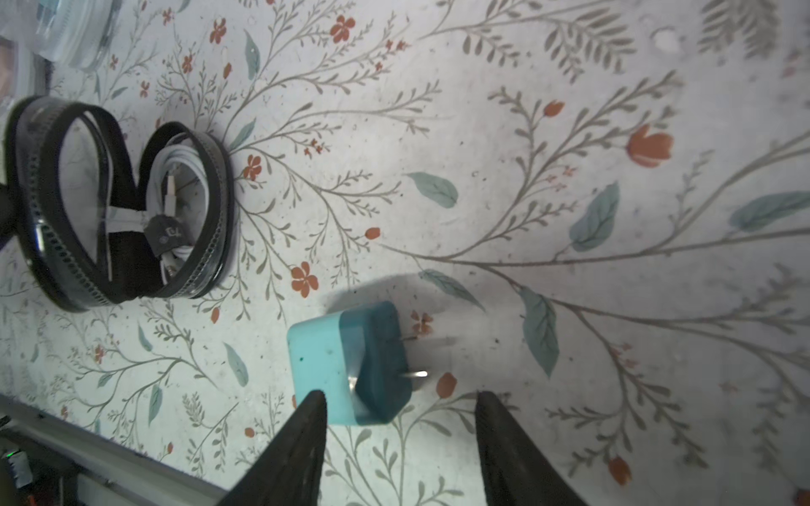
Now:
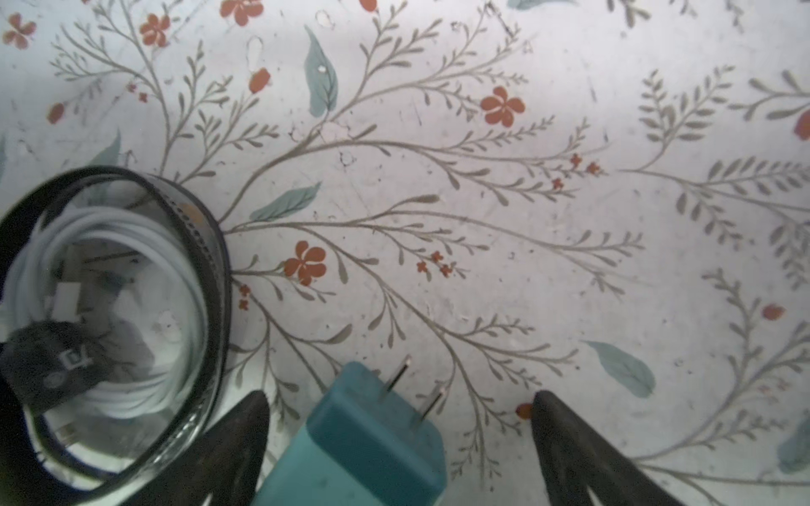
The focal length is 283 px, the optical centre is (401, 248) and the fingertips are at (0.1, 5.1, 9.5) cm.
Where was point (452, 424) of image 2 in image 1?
[329, 250]
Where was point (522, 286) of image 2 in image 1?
[362, 146]
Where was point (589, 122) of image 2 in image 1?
[395, 13]
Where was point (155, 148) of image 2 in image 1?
[190, 125]
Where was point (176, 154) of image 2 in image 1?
[198, 126]
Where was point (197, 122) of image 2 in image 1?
[204, 105]
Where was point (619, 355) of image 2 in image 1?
[430, 178]
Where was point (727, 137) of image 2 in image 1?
out of view
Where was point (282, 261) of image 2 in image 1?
[242, 169]
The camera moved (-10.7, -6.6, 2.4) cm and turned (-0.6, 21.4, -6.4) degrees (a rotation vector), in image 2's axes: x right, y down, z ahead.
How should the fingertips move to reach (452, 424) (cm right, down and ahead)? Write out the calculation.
Same point in image 1: (329, 250)
Lens distortion: small
Corrected for the turn = (329, 250) rotated by (0.6, -21.4, 6.4) degrees = (199, 231)
Shift in x = 199 - 452 = -253 px
Pixels from centre = 199 - 401 = -202 px
Depth = (focal length · move right - pixels from centre · move ahead) / shift = (283 · (-10.7) - (-202) · 2.4) / (-253) = (-3028.1 - (-484.8)) / (-253) = -2543.3 / (-253) = 10.1 cm
Right of the camera ≈ 1.8 cm
Down from the camera ≈ 5.9 cm
Offset = (right, down, depth) - fingertips = (1.8, 5.9, 10.1) - (0.1, 5.1, 9.5) = (1.7, 0.8, 0.6) cm
If I closed now, would that point be between the fingertips? yes
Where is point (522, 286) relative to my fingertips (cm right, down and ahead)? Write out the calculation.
Same point in image 1: (362, 146)
Lens distortion: small
Corrected for the turn = (362, 146) rotated by (0.6, -21.4, 6.4) degrees = (257, 119)
Shift in x = 257 - 522 = -265 px
Pixels from centre = 257 - 401 = -144 px
Depth = (focal length · move right - pixels from centre · move ahead) / shift = (283 · (-10.7) - (-144) · 2.4) / (-265) = (-3028.1 - (-345.6)) / (-265) = -2682.5 / (-265) = 10.1 cm
Right of the camera = (x - centre x) · depth / focal length = (522 - 401) · 10.1 / 283 = 4.3 cm
Down from the camera = (y - centre y) · depth / focal length = (286 - 248) · 10.1 / 283 = 1.4 cm
Offset = (right, down, depth) - fingertips = (4.3, 1.4, 10.1) - (0.1, 5.1, 9.5) = (4.2, -3.7, 0.6) cm
If I closed now, would that point be between the fingertips? no
